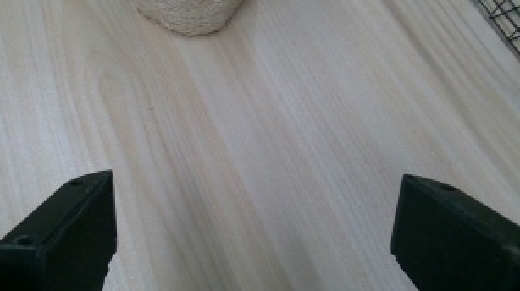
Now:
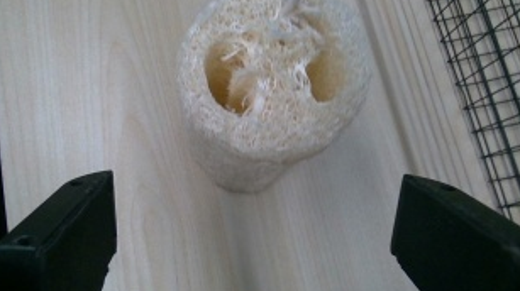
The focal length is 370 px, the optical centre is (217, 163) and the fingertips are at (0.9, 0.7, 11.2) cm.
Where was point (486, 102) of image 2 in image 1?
out of view
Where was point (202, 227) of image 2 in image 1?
[165, 78]
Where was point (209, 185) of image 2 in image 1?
[164, 36]
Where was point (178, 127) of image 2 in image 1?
out of view
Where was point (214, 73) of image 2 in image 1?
out of view
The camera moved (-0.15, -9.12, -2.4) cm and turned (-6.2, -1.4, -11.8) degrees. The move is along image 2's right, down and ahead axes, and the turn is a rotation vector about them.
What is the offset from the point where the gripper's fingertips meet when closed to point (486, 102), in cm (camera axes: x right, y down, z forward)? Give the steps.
In image 1: out of view, so can't triangulate
Depth by eye ≈ 19.7 cm
Right of the camera ≈ 14.5 cm
Down from the camera ≈ -3.3 cm
From the fingertips = (right, down, depth) - fingertips = (14.5, -3.3, 19.7) - (0.9, 0.7, 11.2) = (13.6, -4.0, 8.5) cm
Between the fingers? no
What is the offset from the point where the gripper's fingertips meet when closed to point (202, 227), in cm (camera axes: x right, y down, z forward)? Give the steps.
In image 1: (165, 78)
Lens distortion: small
Without the rotation = (165, 78) rotated by (6.2, 1.4, 11.8) degrees = (196, 27)
Shift in y = 27 - 227 = -200 px
Pixels from centre = 27 - 163 = -136 px
Depth = (focal length × move down - pixels from centre × move ahead) / shift = (370 × (-9.12) - (-136) × (-2.4)) / (-200) = (-3374.4 - 326.4) / (-200) = -3700.8 / (-200) = 18.5 cm
Right of the camera = (x - centre x) × depth / focal length = (202 - 217) × 18.5 / 370 = -0.8 cm
Down from the camera = (y - centre y) × depth / focal length = (227 - 163) × 18.5 / 370 = 3.2 cm
From the fingertips = (right, down, depth) - fingertips = (-0.8, 3.2, 18.5) - (0.9, 0.7, 11.2) = (-1.7, 2.5, 7.3) cm
Between the fingers? no
